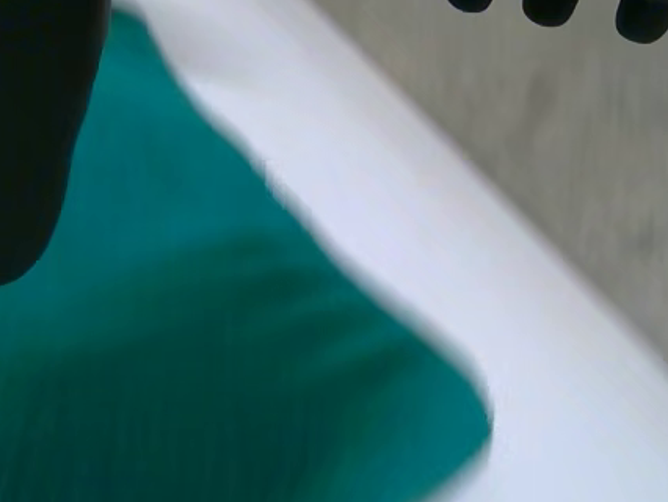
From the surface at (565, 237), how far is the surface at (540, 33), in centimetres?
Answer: 21.7
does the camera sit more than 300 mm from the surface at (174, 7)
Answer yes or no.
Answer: yes
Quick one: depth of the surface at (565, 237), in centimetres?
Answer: 64.0
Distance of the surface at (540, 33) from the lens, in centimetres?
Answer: 63.6
